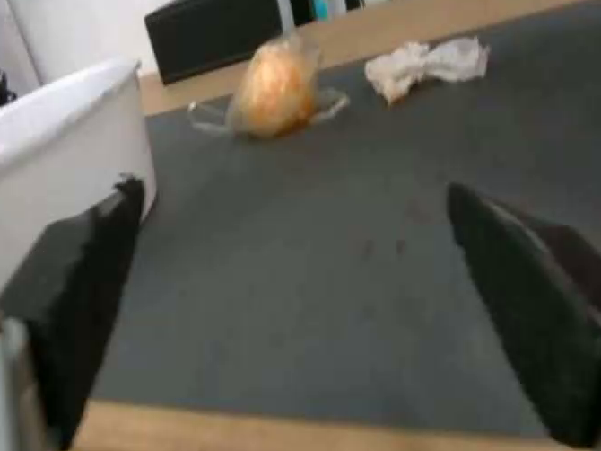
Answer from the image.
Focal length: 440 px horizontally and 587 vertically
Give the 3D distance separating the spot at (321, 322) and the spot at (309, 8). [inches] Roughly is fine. That's roughly 31 in.
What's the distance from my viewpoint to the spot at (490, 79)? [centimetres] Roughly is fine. Somewhere near 39 cm.
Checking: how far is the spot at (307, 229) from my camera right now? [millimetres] The depth is 306 mm.
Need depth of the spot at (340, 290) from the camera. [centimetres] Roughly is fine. Its depth is about 25 cm.
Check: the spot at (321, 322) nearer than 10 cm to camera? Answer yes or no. No
